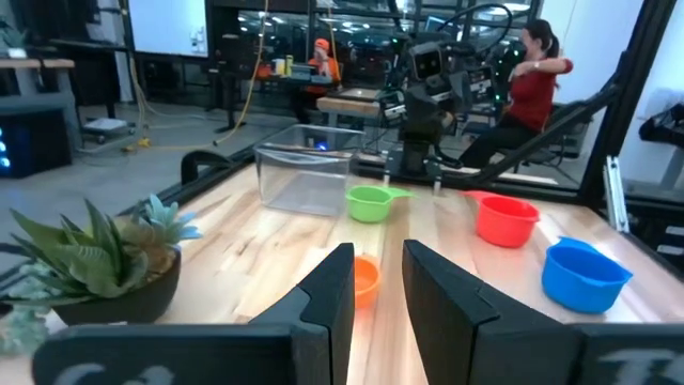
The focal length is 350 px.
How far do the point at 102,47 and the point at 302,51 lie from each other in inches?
81.69

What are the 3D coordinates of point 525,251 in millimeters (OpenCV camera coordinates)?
(267, 82, 511)

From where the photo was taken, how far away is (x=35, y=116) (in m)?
2.614

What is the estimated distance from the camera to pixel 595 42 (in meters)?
3.325

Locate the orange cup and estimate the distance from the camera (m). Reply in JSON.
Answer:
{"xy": [364, 280], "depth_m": 0.387}

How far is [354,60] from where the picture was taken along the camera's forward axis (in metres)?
3.698

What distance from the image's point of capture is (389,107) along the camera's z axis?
1.905 feet

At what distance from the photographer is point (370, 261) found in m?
0.387

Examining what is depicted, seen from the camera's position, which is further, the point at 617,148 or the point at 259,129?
the point at 259,129

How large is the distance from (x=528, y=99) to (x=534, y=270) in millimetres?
1908

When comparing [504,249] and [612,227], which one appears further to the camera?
[612,227]

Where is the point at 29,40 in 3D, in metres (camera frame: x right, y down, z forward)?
(-2.663, -1.318, 2.894)

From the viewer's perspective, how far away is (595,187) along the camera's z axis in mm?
701

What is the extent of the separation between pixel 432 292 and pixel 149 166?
3472 millimetres

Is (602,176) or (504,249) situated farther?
(602,176)

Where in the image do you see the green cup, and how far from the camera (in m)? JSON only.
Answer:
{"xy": [370, 203], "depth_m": 0.536}

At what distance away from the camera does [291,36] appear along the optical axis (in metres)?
4.093

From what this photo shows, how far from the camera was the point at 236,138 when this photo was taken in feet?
12.603

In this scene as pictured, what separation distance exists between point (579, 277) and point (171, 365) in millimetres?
429
